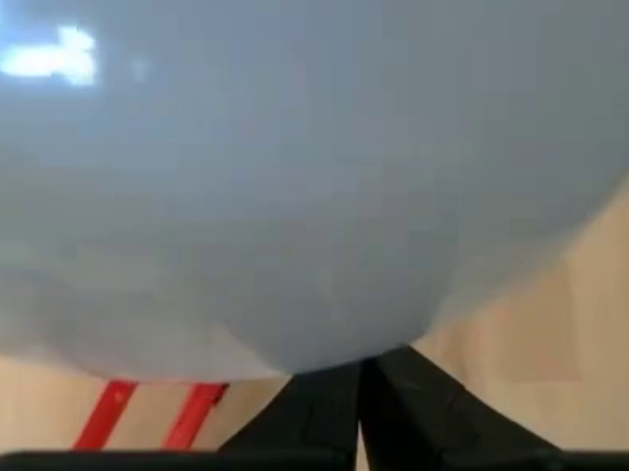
> If you measured straight from the surface at (97, 438) to the surface at (193, 446) with a ruler, what would you get? Reply in plain English.
They're about 4.1 cm apart.
> how far the surface at (617, 460) from the surface at (527, 303)
Reply in plain English.
That's roughly 23.6 cm.
> Which is further into the scene, the surface at (527, 303) or the surface at (97, 438)? Reply in plain English.
The surface at (527, 303) is farther.
> Tell me how far into the scene the surface at (607, 354) sits, measured from the camera. Reply in plain English.
The depth is 25.2 cm.
> How far is the surface at (617, 460) from where the picture was taken? Reply in plain English.
Depth: 3.4 cm.
